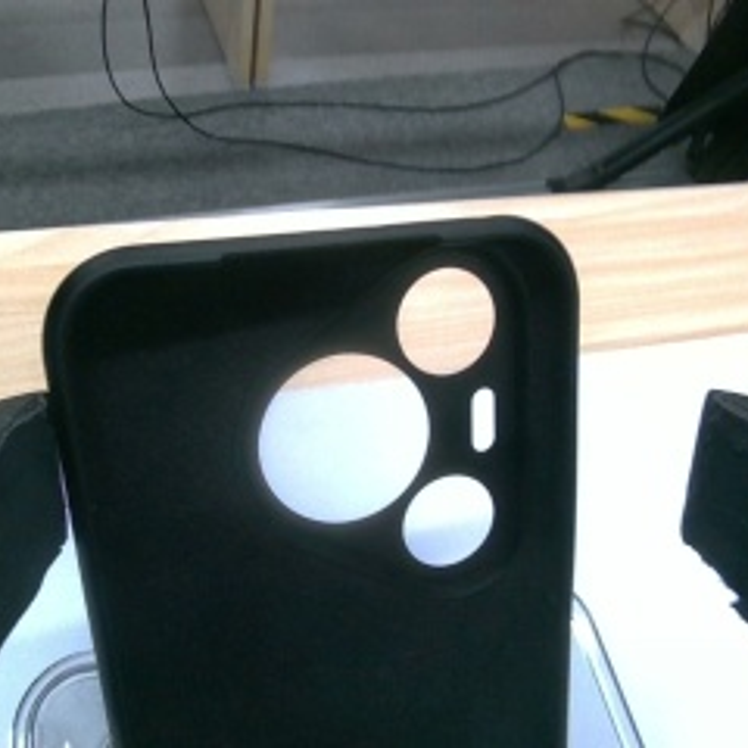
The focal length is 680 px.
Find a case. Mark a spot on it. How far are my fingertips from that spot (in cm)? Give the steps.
Where the fingertips would meet: at (364, 418), depth ≈ 11.4 cm
Case: at (238, 621), depth ≈ 9.7 cm
Ahead = object depth − fingertip depth = 9.7 − 11.4 = -1.7 cm
Right of the fingertips ≈ -1.9 cm
Down from the fingertips ≈ 2.8 cm
Distance = √(ahead² + right² + down²) = √((-1.7)² + (-1.9)² + 2.8²) = 3.8 cm
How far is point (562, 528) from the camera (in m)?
0.10
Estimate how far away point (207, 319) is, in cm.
8.5
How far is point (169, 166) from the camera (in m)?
1.29
